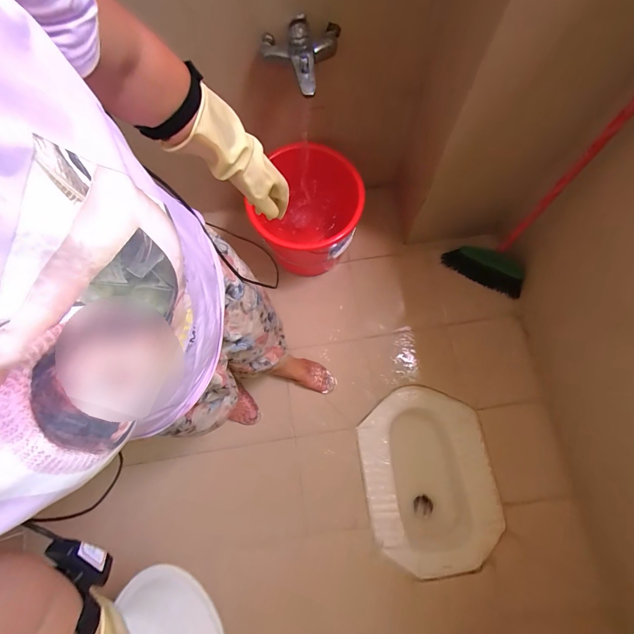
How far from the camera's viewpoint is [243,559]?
1.09 meters

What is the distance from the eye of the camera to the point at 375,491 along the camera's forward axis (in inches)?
45.71

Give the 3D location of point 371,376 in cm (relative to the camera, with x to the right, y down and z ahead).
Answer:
(19.3, 21.1, 124.8)

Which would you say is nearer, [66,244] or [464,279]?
[66,244]

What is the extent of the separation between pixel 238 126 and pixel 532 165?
3.172ft

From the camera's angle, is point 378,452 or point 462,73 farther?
point 378,452

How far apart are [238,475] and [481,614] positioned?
0.84 m

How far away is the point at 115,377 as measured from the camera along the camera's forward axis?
8.50 inches

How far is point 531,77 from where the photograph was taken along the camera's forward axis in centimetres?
83.1

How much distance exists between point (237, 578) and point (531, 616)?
34.04 inches

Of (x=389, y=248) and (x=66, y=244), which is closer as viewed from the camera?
(x=66, y=244)

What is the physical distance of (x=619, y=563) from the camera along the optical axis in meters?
1.02

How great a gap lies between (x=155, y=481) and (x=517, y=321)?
4.444 ft

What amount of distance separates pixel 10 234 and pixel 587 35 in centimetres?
100.1

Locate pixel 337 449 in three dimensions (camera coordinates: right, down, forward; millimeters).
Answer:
(68, 448, 1195)

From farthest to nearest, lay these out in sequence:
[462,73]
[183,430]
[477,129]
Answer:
[477,129] > [462,73] > [183,430]

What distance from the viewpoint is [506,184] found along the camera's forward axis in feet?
3.73

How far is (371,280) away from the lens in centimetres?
133.2

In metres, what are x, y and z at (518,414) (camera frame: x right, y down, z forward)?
(0.684, 0.331, 1.200)

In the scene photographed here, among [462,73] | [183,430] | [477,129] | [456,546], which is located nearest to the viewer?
[183,430]

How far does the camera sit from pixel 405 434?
131.8 cm

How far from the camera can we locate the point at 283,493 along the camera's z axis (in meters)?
1.18

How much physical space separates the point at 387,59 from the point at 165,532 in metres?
1.55
